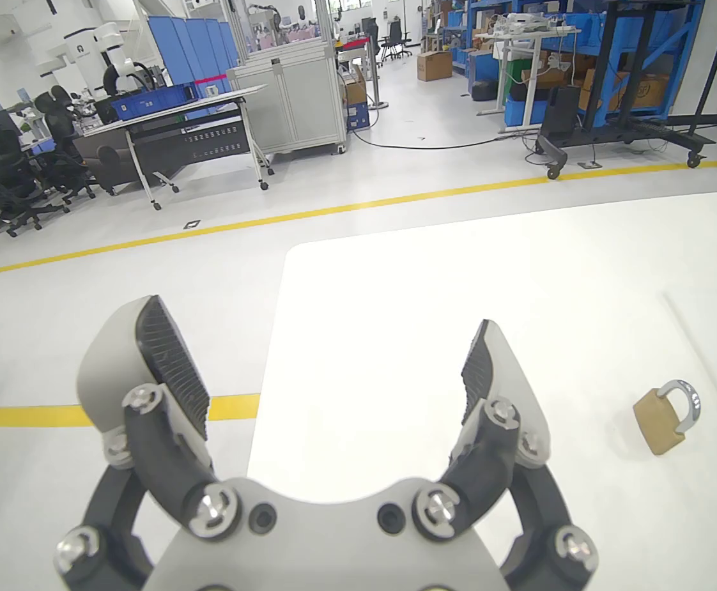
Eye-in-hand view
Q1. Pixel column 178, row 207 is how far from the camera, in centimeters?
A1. I'd estimate 249.3 cm.

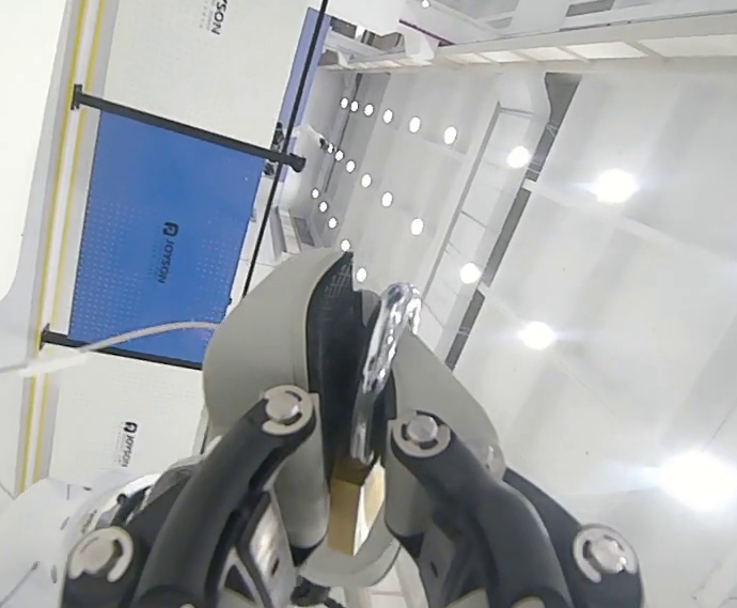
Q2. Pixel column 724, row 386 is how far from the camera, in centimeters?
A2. I'd estimate 475.8 cm.

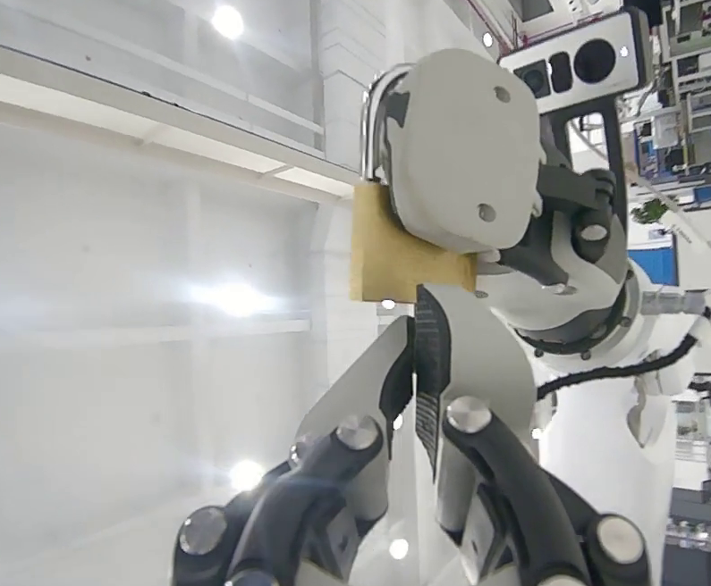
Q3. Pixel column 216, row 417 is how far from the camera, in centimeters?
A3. I'd estimate 319.9 cm.

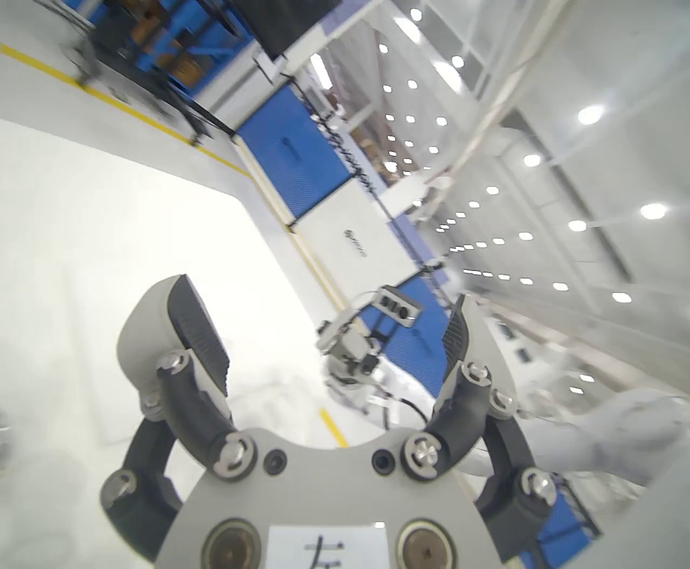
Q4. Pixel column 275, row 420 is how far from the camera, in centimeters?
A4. I'd estimate 41.9 cm.

